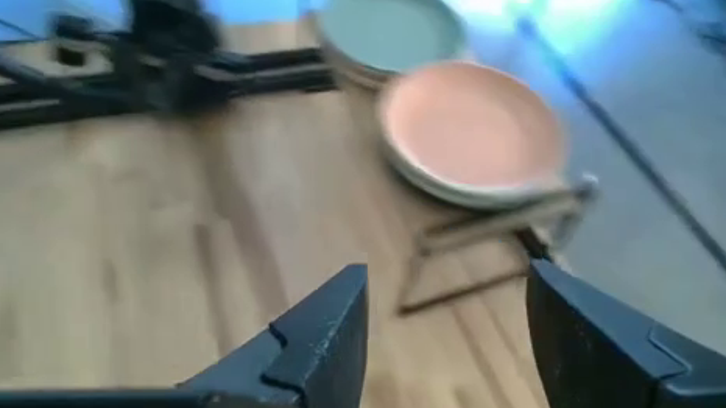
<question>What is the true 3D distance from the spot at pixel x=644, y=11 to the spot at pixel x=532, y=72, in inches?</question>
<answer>41.6 in.</answer>
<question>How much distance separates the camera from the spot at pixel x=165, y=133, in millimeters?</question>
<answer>739 mm.</answer>
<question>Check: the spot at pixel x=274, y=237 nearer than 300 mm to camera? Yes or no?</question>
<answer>No.</answer>
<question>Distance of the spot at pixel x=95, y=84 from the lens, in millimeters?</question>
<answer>752 mm.</answer>
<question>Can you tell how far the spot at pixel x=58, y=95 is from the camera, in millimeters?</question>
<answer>694 mm.</answer>
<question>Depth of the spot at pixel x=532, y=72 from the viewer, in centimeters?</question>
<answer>233.8 cm.</answer>
